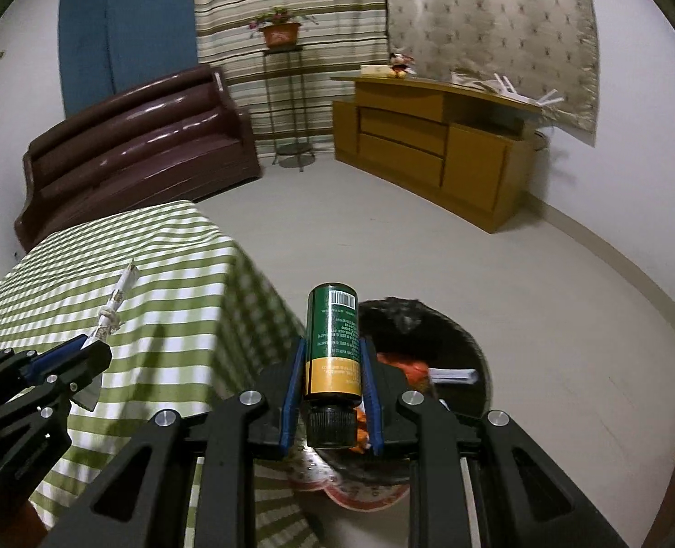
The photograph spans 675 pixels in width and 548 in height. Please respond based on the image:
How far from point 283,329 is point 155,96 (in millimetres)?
2349

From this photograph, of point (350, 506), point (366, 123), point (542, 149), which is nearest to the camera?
point (350, 506)

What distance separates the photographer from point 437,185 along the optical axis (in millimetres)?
1429

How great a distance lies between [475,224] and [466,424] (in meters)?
1.47

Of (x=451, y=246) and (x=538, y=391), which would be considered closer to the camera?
(x=538, y=391)

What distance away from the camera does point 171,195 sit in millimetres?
1563

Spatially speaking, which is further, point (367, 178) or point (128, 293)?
point (367, 178)

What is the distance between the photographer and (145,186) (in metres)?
1.40

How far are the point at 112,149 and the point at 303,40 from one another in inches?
67.78

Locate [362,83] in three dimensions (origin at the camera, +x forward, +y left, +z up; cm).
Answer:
(143.4, -15.7, 117.3)

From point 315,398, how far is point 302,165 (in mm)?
2169

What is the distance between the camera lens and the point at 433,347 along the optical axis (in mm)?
350

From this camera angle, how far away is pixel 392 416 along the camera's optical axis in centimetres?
7.3

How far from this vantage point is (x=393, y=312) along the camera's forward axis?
346 millimetres

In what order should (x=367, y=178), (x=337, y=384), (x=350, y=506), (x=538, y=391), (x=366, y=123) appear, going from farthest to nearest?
(x=367, y=178) > (x=366, y=123) > (x=538, y=391) > (x=350, y=506) > (x=337, y=384)

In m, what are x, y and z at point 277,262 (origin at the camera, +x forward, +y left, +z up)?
(1.212, 0.264, 0.051)

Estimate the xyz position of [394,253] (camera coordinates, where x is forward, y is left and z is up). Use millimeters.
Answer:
(1207, -247, 88)

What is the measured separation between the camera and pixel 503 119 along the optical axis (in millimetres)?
1280

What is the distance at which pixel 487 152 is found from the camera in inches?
42.00

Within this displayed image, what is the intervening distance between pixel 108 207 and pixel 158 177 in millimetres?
386

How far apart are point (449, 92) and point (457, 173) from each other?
1.378 ft

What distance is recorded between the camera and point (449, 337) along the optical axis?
0.33 meters
